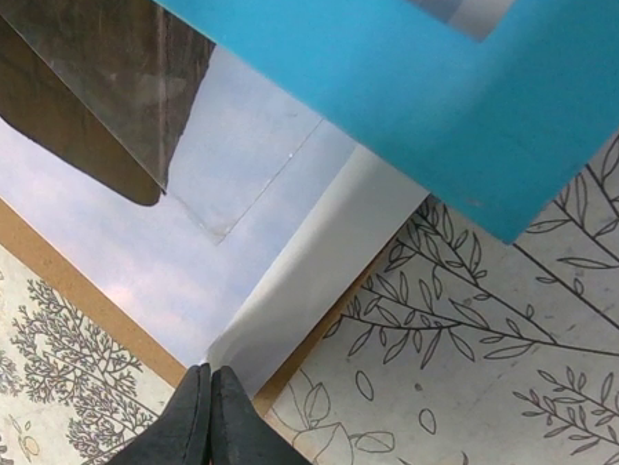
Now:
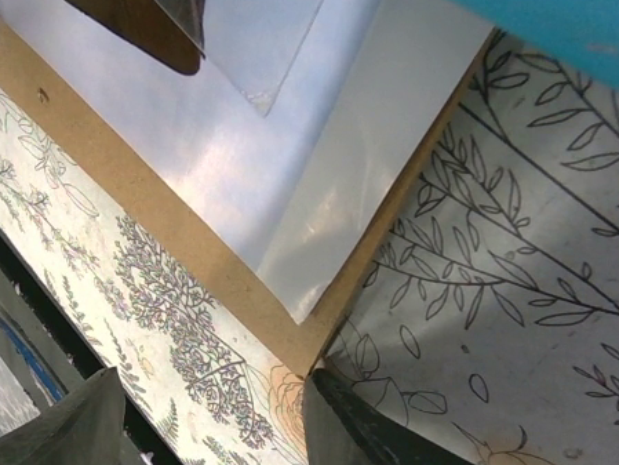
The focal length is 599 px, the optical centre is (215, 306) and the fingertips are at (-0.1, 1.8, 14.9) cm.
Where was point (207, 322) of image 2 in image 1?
[129, 387]
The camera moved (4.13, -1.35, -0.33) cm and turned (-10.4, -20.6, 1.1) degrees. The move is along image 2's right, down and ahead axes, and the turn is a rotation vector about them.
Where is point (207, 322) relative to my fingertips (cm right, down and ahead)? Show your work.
Same point in image 1: (129, 387)
Lens distortion: small
Without the rotation = (129, 387) rotated by (10.4, 20.6, -1.1) degrees = (348, 276)
Shift in x = 348 - 207 = 141 px
Pixels from centre = 348 - 215 = 133 px
Depth = (focal length * move right - pixels from centre * move ahead) / shift = (599 * 4.13 - 133 * (-0.33)) / 141 = (2473.87 - (-43.89)) / 141 = 2517.76 / 141 = 17.9 cm
Right of the camera = (x - centre x) * depth / focal length = (207 - 215) * 17.9 / 599 = -0.2 cm
Down from the camera = (y - centre y) * depth / focal length = (322 - 306) * 17.9 / 599 = 0.5 cm
From the fingertips = (right, down, depth) - fingertips = (-0.2, 0.5, 17.9) - (-0.1, 1.8, 14.9) = (-0.1, -1.3, 3.0) cm
Is that point where the fingertips would close? no
